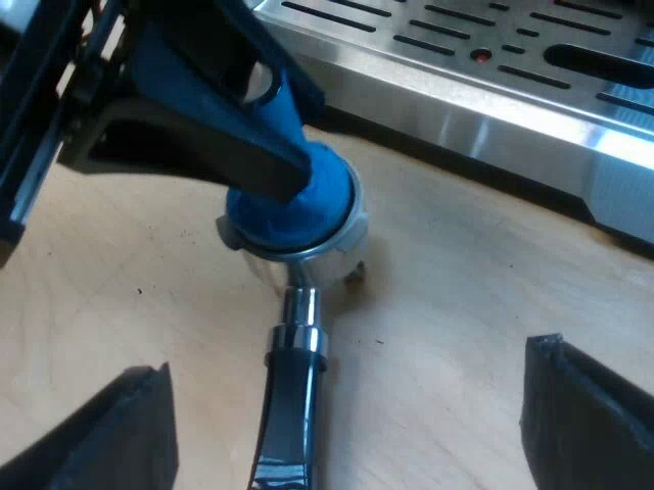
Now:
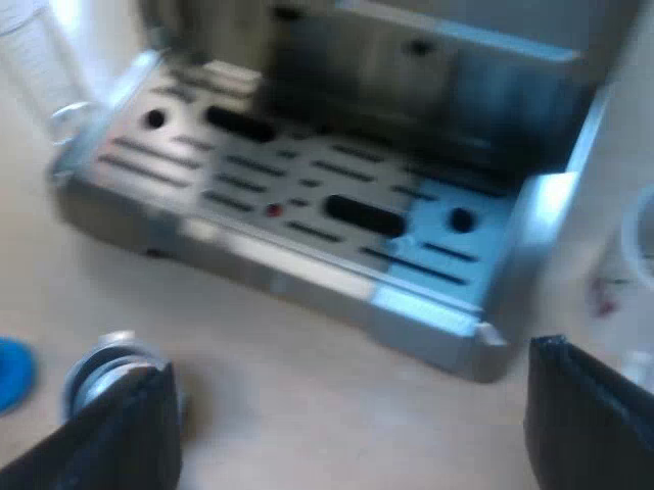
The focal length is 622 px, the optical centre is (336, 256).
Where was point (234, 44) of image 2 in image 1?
out of view
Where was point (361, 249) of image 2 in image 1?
[595, 97]
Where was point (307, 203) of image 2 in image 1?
[523, 51]
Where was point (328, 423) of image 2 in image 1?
[521, 316]
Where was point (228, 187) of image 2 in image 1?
[425, 32]
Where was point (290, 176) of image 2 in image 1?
[502, 25]
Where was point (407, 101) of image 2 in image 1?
out of view
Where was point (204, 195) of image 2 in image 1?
[396, 38]
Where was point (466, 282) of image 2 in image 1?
out of view
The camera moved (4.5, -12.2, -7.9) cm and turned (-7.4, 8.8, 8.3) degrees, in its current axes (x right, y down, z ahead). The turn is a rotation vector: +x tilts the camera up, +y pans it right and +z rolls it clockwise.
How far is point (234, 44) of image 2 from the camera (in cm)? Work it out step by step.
Same point in image 1: out of view, so can't triangulate
Depth ≈ 42.7 cm
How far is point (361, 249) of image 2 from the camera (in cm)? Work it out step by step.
Same point in image 1: (595, 97)
Lens distortion: small
With the camera's turn undone = (595, 97) rotated by (7.4, -8.8, -8.3) degrees = (467, -11)
Parallax in y = -11 - 249 = -260 px
Pixels from centre = -11 - 256 = -267 px
Depth = (focal length × move down - pixels from centre × move ahead) / parallax = (622 × (-12.2) - (-267) × (-7.9)) / (-260) = (-7588.4 - 2109.3) / (-260) = -9697.7 / (-260) = 37.3 cm
